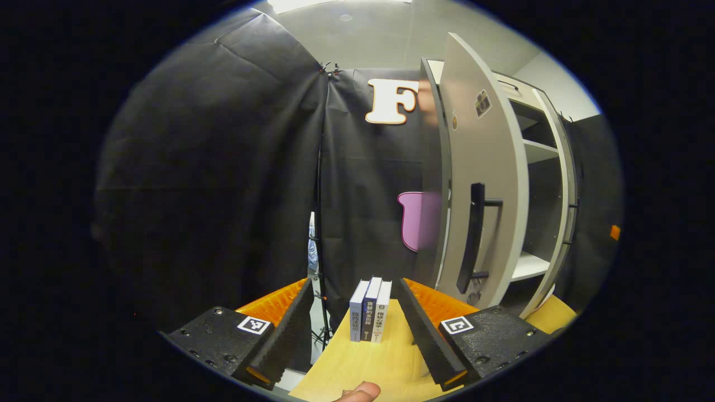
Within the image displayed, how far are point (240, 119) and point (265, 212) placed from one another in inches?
12.15

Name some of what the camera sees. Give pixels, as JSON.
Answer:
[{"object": "wooden table", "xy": [386, 363]}, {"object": "white shelf", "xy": [527, 266]}]

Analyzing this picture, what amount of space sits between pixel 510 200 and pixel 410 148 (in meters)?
0.608

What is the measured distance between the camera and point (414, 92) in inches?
25.10

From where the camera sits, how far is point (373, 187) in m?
0.742

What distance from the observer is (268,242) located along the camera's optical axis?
0.508 metres

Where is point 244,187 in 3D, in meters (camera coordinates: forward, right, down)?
(0.383, -0.280, -0.047)

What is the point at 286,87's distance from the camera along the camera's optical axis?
0.426 metres

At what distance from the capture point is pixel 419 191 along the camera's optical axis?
0.708 m

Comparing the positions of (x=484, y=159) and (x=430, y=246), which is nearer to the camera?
(x=484, y=159)

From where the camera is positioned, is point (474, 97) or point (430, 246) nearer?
point (474, 97)

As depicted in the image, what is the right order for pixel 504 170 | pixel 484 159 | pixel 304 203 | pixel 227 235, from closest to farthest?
pixel 504 170, pixel 484 159, pixel 227 235, pixel 304 203

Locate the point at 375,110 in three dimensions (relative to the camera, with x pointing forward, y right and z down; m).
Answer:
(0.676, 0.081, -0.464)

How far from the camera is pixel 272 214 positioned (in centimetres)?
52.2

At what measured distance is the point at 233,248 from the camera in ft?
1.190

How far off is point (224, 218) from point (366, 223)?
0.557 metres

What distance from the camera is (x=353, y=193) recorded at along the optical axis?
29.61 inches

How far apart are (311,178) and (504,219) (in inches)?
24.71
